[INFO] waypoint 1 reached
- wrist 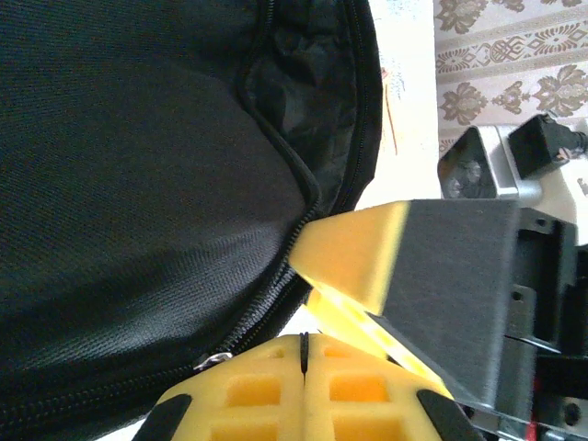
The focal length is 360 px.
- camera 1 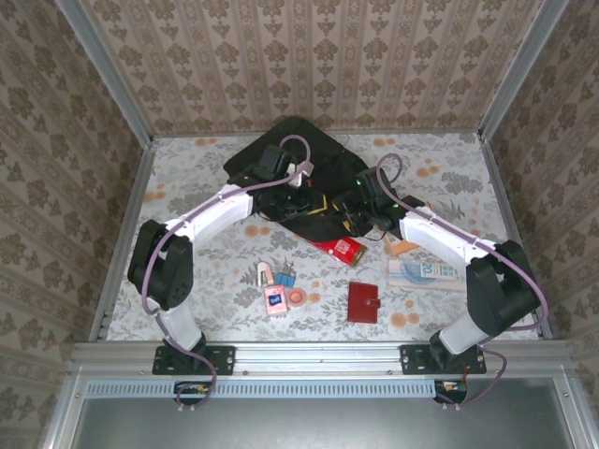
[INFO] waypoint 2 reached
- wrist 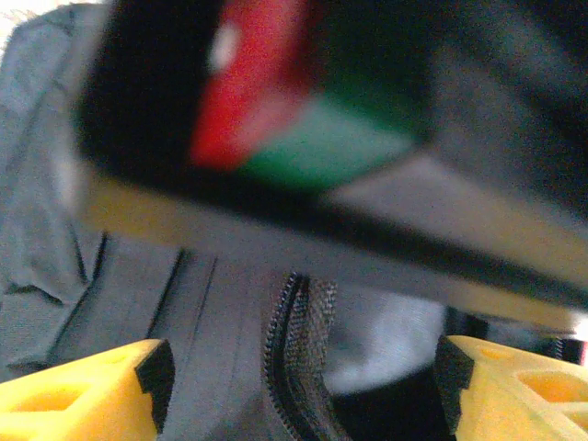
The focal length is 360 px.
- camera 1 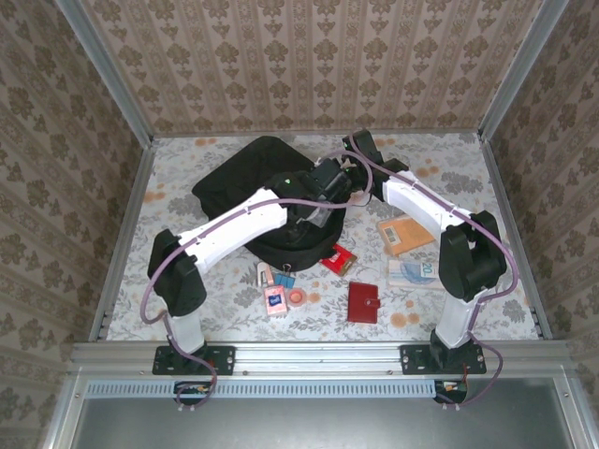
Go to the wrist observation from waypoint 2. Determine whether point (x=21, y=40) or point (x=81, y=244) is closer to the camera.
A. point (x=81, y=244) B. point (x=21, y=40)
A
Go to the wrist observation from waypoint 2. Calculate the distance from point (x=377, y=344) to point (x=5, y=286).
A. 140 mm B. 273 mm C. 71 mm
B
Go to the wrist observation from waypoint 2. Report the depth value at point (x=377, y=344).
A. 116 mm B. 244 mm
B
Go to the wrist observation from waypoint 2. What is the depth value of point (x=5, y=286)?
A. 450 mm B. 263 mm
B
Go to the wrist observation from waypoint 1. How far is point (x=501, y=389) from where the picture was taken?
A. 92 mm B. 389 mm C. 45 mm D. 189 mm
A
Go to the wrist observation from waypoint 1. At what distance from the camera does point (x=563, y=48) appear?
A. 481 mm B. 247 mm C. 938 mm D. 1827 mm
A
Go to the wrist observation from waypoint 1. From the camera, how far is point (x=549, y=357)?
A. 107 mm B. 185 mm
A
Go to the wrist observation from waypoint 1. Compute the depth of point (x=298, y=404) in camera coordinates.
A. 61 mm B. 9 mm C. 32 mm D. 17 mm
A
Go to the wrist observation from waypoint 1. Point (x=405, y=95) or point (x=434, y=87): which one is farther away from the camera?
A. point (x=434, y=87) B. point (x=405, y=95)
A
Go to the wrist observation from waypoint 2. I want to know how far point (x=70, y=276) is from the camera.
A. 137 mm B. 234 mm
B
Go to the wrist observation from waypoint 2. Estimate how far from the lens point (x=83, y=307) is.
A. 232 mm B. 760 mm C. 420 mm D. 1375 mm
A
